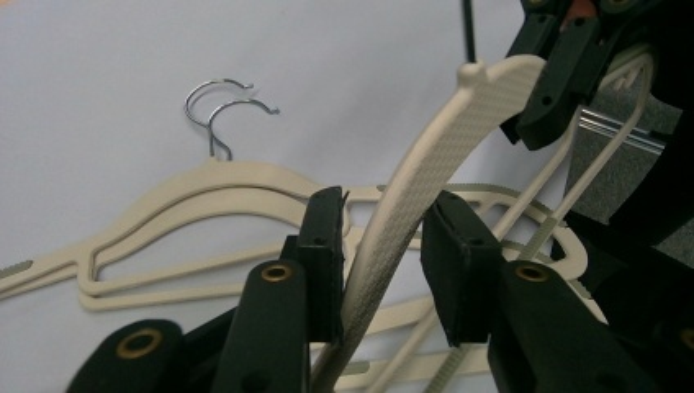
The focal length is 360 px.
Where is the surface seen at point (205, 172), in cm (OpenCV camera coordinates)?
(-9.6, -1.6, 24.0)

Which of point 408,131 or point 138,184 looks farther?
point 408,131

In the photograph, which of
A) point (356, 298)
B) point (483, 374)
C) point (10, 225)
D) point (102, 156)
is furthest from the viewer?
point (102, 156)

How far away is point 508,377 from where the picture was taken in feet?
0.213

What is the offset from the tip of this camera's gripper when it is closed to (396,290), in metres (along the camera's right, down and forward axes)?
(0.019, 0.047, 0.092)

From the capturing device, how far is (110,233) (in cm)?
21.4

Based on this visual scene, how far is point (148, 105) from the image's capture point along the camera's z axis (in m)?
0.269

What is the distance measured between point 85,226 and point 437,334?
21.9cm

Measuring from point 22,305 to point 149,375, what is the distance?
209 millimetres

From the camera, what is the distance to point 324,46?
0.313 m

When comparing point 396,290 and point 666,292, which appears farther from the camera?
point 666,292

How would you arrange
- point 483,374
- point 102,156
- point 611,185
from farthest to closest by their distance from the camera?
point 611,185 > point 102,156 > point 483,374

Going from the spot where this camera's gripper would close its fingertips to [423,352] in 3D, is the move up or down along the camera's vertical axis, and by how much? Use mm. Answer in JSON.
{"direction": "down", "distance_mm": 76}

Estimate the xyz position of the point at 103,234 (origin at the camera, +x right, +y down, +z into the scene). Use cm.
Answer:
(-14.7, 2.3, 21.3)

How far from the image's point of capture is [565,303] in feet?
0.204

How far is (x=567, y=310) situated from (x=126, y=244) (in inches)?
8.87

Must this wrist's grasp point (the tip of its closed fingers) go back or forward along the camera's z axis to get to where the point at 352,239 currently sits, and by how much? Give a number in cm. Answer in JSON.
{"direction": "forward", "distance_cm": 10.4}

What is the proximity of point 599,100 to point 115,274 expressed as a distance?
1.316 meters

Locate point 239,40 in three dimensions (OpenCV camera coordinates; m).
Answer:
(-0.095, -0.138, 0.313)

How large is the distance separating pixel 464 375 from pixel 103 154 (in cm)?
26.6

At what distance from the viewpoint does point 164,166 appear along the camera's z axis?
0.242 meters

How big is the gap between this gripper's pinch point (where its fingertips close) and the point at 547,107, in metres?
0.066

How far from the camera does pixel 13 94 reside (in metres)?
0.268

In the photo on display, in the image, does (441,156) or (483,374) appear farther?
(483,374)

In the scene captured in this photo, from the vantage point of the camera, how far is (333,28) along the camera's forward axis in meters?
0.327

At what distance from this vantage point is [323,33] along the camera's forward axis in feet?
1.058

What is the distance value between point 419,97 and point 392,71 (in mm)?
36
